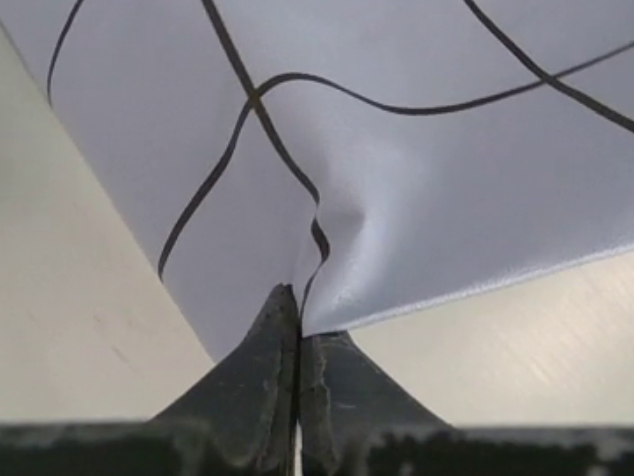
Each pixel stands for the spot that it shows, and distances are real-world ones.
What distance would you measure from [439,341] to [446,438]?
0.970 feet

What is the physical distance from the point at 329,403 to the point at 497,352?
10.04 inches

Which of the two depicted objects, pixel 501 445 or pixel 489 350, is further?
pixel 489 350

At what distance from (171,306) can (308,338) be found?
0.732 feet

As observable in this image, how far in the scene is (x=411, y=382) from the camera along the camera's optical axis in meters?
0.326

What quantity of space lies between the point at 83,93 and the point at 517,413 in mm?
240

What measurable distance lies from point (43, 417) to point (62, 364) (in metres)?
0.029

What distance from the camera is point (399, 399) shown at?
0.284 ft

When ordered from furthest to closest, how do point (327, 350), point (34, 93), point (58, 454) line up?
point (34, 93), point (327, 350), point (58, 454)

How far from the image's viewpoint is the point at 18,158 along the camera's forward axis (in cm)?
31.5

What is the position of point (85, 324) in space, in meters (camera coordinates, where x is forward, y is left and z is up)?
(0.326, 0.111, -0.041)

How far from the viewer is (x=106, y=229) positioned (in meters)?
0.319

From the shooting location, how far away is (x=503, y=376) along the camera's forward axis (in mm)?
325

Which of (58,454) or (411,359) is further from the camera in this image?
(411,359)

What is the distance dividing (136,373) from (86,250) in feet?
0.208

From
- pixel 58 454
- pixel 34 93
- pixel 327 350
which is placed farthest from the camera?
pixel 34 93

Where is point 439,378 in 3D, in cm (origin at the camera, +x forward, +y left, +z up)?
(32.6, -5.8, -6.6)

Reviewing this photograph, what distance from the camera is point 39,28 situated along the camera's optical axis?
0.827 feet

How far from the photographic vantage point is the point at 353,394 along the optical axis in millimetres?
87

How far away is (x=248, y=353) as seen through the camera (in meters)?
0.103

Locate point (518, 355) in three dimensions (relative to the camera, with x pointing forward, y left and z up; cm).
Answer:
(32.3, -9.5, -5.5)

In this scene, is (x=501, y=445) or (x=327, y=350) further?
(x=327, y=350)

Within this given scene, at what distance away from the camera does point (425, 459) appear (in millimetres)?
34
